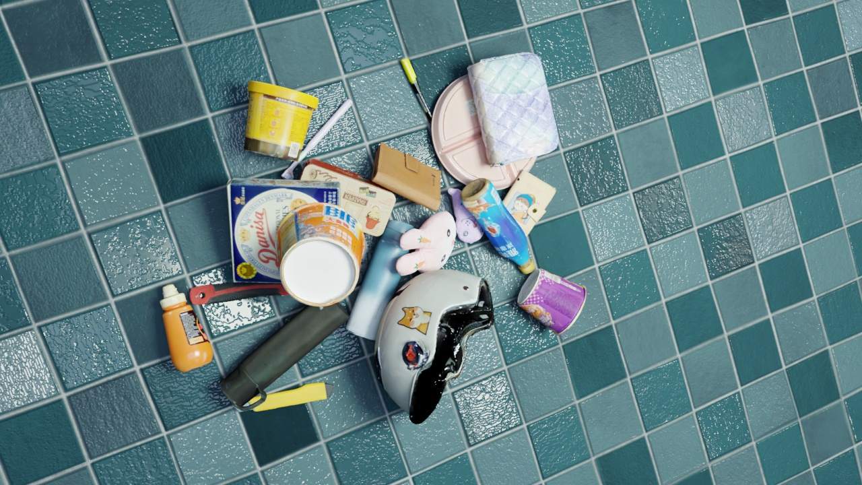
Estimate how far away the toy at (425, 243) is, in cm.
111.2
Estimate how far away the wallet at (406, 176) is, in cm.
112.2
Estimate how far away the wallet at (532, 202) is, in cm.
120.1
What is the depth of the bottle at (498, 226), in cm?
116.5
